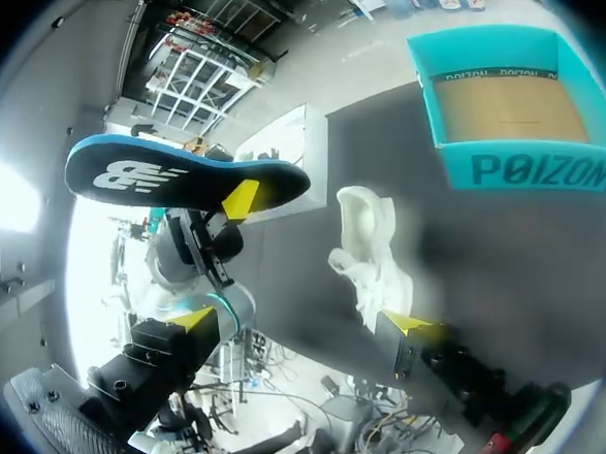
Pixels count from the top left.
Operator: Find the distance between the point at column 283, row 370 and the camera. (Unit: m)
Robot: 1.535 metres.
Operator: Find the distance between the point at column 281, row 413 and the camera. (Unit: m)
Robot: 1.427 metres.
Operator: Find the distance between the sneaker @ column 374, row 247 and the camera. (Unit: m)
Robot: 0.337 metres.
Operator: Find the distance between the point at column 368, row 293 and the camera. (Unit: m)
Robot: 0.340 metres.
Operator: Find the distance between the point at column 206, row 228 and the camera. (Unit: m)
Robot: 0.225 metres.
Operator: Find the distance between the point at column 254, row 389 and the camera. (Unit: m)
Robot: 1.698 metres.
